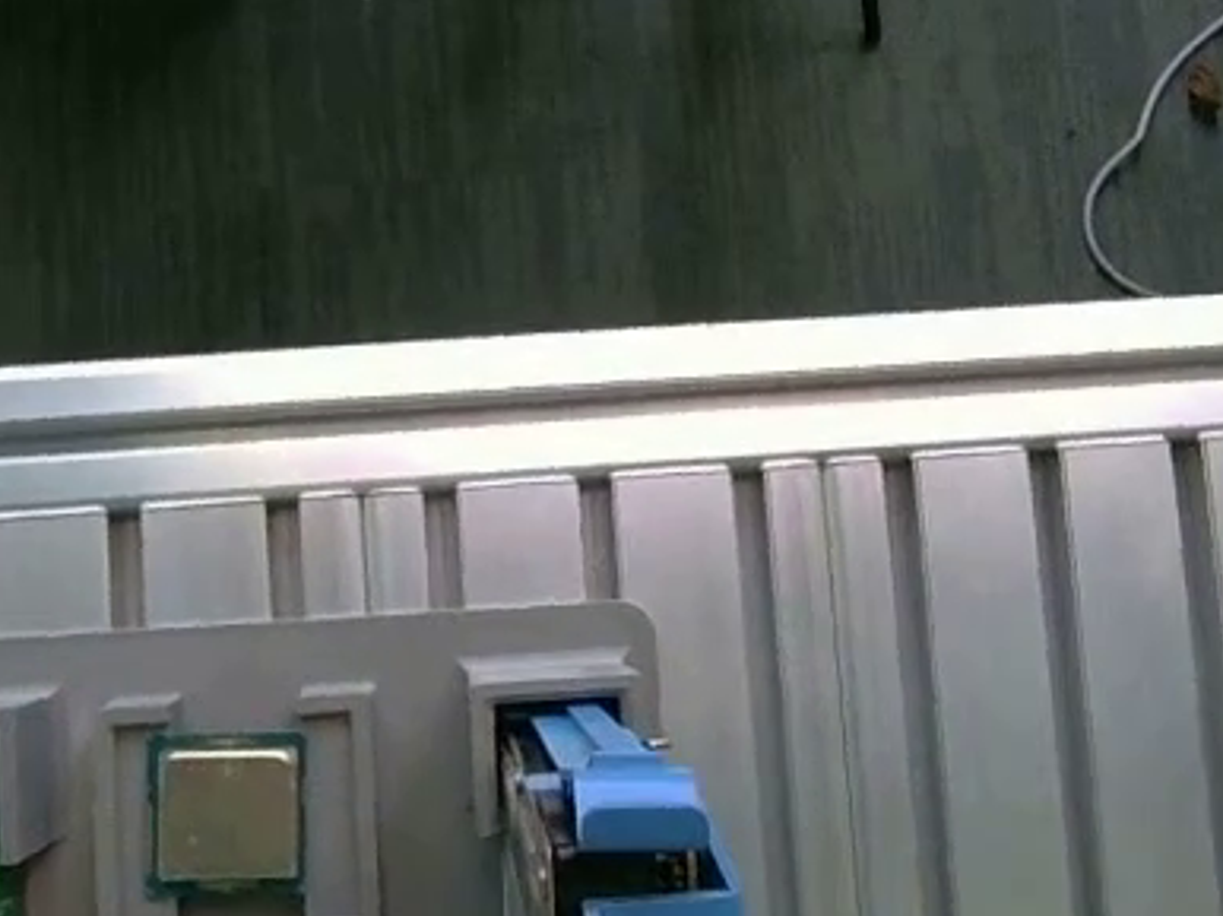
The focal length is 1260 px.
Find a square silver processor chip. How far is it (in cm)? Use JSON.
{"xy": [226, 793], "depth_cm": 28.7}
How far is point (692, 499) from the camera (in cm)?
32.1
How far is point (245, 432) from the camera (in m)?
0.32
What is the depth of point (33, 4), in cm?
113.3
